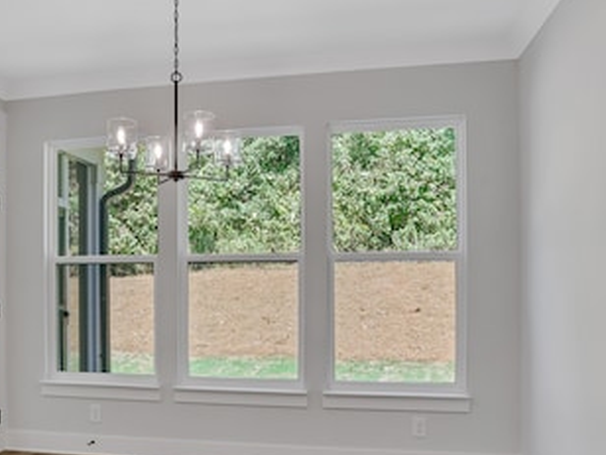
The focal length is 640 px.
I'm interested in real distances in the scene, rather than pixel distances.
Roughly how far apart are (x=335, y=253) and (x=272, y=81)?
1242 millimetres

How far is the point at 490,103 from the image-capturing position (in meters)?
4.37

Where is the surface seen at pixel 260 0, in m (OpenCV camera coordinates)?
(-0.25, -1.20, 3.56)

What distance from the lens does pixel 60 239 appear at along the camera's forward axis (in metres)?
4.60

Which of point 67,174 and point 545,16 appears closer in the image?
point 545,16

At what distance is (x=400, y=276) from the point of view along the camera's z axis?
4377 millimetres

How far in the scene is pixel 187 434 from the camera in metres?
4.27

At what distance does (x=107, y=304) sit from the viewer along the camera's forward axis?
178 inches

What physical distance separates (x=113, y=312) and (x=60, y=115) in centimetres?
151

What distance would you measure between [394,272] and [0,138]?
298 cm

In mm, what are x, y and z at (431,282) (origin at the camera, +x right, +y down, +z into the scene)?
(818, 374, 4371)

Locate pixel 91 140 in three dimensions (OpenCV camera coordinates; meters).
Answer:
(-1.56, -0.64, 4.58)

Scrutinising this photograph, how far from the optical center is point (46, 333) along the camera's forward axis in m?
4.44

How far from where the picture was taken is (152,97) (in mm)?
4535

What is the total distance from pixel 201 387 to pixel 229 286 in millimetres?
727

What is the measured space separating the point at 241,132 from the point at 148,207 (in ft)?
2.78

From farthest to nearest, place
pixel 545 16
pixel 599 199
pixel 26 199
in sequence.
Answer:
pixel 26 199 → pixel 545 16 → pixel 599 199

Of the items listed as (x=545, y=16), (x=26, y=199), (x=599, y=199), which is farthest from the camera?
(x=26, y=199)

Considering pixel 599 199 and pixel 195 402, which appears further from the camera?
pixel 195 402

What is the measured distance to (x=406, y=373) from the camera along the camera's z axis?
431 cm

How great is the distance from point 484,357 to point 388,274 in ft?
2.58

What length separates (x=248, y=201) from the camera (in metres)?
4.50
